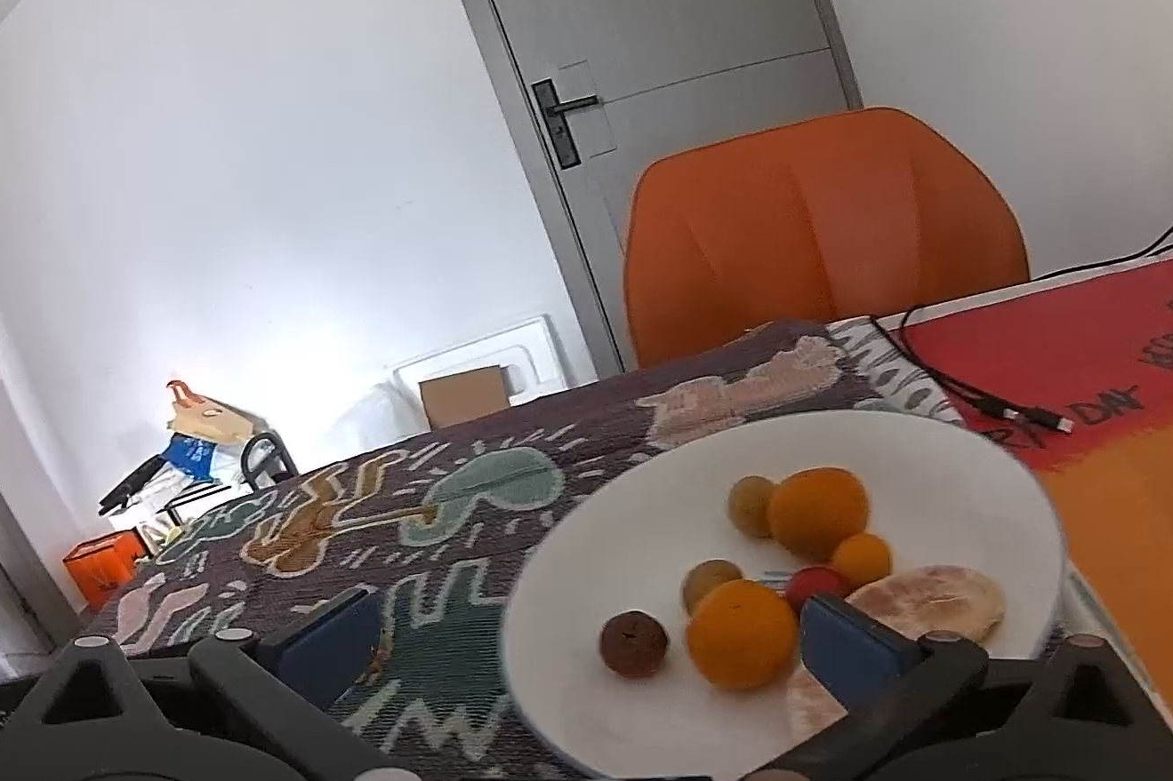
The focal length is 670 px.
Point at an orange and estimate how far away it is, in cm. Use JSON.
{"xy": [741, 636], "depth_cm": 20.6}
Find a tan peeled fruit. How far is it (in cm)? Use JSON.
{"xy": [963, 601], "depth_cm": 18.8}
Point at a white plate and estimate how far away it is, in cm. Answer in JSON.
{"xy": [948, 496], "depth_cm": 23.5}
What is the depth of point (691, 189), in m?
0.728
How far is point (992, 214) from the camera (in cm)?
61.2
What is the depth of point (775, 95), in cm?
147.3
